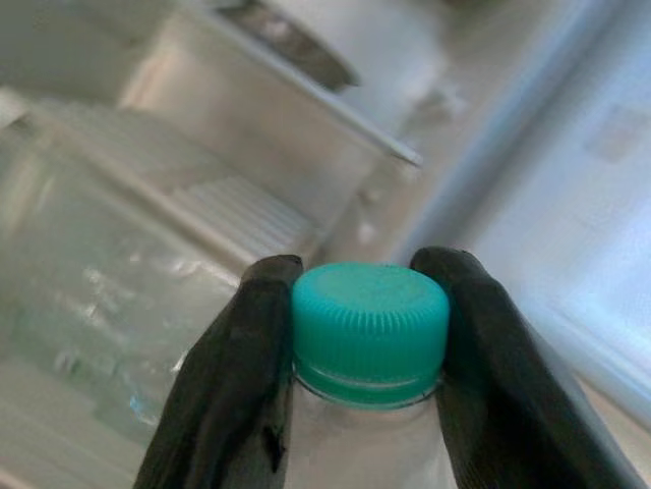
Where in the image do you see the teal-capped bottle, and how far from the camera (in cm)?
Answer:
column 370, row 318, 6.9 centimeters
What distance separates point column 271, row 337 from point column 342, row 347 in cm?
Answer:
I'd say 1.2 centimeters.
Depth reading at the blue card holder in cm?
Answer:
I can't find the blue card holder in this picture.
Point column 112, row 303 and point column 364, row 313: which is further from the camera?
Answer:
I think point column 112, row 303.
